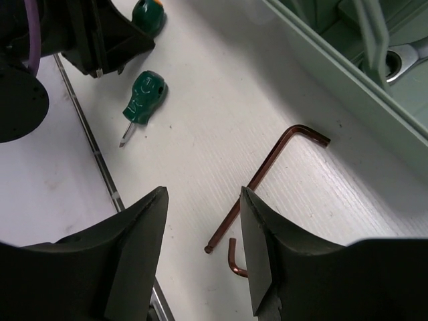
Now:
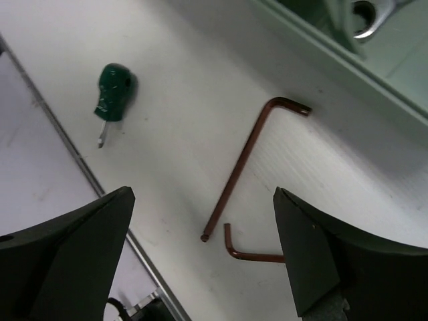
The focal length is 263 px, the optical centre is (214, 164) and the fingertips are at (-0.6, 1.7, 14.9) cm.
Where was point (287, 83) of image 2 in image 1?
[310, 114]
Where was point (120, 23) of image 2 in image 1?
[161, 37]
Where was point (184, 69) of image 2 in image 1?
[214, 86]
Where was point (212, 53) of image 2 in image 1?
[243, 76]
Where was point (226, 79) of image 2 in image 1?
[253, 101]
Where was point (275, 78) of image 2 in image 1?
[299, 107]
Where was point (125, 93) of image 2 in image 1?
[156, 100]
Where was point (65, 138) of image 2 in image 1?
[88, 134]
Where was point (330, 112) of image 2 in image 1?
[347, 145]
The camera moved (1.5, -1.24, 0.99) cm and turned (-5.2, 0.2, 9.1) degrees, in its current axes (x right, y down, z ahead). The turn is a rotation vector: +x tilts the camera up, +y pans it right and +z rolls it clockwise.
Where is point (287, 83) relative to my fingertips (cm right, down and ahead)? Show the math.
Match in image 1: (310, 114)
Lens distortion: small
Corrected for the turn = (310, 114) rotated by (5.2, -0.2, -9.1) degrees = (300, 74)
Disparity in x = 300 − 287 = 13 px
Pixels from centre = 300 − 214 = 86 px
Depth = (focal length × move right − pixels from centre × move ahead) ÷ disparity = (263 × 1.5 − 86 × 0.99) ÷ 13 = (394.5 − 85.14) ÷ 13 = 309.36 ÷ 13 = 23.8 cm
Right of the camera = (x − centre x) × depth ÷ focal length = (287 − 214) × 23.8 ÷ 263 = 6.6 cm
Down from the camera = (y − centre y) × depth ÷ focal length = (83 − 164) × 23.8 ÷ 263 = -7.3 cm
From the fingertips = (right, down, depth) − fingertips = (6.6, -7.3, 23.8) − (-0.6, 1.7, 14.9) = (7.2, -9.0, 8.9) cm
Would the fingertips close on that exact spot? no
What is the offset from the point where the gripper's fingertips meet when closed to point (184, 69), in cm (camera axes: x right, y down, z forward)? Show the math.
Match in image 1: (214, 86)
Lens distortion: small, but the parallax is too slight for a reliable depth
Depth ≈ 27.0 cm
Right of the camera = (x − centre x) × depth ÷ focal length = (184 − 214) × 27.0 ÷ 263 = -3.1 cm
Down from the camera = (y − centre y) × depth ÷ focal length = (69 − 164) × 27.0 ÷ 263 = -9.8 cm
From the fingertips = (right, down, depth) − fingertips = (-3.1, -9.8, 27.0) − (-0.6, 1.7, 14.9) = (-2.5, -11.5, 12.1) cm
Would the fingertips close on that exact spot? no
